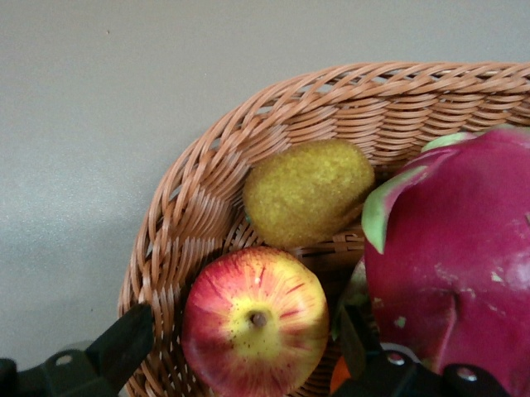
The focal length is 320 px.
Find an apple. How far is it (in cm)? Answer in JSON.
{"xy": [254, 320], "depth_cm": 14.6}
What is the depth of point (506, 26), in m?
0.22
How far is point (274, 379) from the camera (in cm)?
14.2
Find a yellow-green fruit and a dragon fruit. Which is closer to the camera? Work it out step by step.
Yellow-green fruit: pixel (308, 190), depth: about 14.7 cm
Dragon fruit: pixel (464, 265), depth: about 11.2 cm
Compare the depths: 11.2 < 14.7
Answer: dragon fruit
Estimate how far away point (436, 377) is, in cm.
10.2
